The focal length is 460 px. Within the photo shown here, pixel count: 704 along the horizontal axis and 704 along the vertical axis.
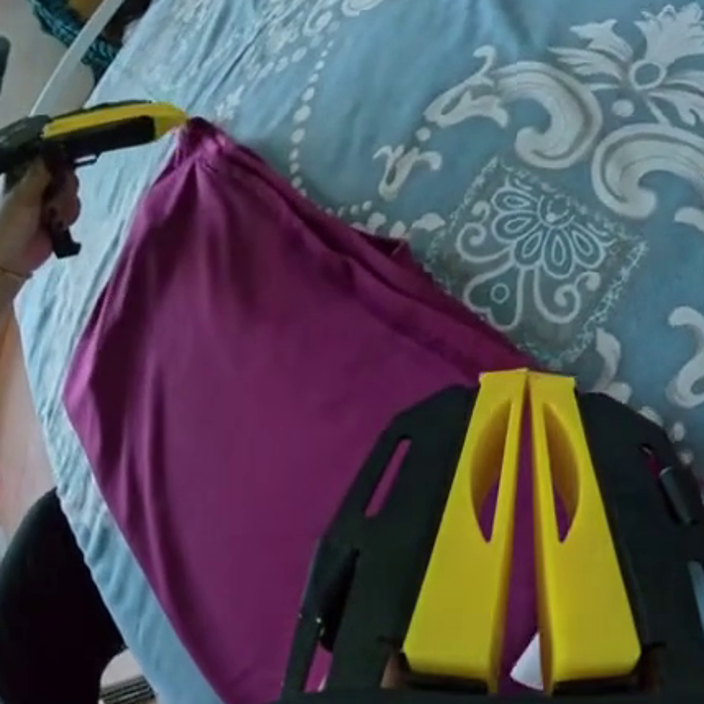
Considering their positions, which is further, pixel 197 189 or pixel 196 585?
pixel 197 189

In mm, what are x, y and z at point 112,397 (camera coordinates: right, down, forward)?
(-269, 44, 497)

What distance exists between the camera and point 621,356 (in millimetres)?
210

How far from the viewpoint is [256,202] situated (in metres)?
0.41

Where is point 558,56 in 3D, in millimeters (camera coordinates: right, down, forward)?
(125, -212, 265)

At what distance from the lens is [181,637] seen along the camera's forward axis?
0.37 meters

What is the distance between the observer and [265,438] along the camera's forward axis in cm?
34.7

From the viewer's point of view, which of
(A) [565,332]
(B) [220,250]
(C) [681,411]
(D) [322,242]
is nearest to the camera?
(C) [681,411]

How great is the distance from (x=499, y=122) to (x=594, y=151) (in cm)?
7.4

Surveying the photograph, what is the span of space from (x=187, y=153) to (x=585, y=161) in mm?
435

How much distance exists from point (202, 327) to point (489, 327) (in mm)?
268

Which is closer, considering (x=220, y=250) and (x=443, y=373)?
(x=443, y=373)

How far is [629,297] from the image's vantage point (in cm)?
21.3

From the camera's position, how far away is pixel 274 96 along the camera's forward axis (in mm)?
454

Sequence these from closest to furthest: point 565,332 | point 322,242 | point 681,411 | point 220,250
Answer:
1. point 681,411
2. point 565,332
3. point 322,242
4. point 220,250

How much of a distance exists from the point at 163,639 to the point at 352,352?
0.35 meters

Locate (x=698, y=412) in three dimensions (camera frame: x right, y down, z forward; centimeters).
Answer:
(16.6, 2.8, 17.9)

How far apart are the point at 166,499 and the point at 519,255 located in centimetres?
36.7

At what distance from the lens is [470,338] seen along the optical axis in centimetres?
25.5

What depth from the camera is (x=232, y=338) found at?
0.39m

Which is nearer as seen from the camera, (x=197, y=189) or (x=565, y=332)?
(x=565, y=332)

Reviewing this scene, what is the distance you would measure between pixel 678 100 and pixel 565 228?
11.4cm

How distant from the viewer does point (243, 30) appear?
553 mm
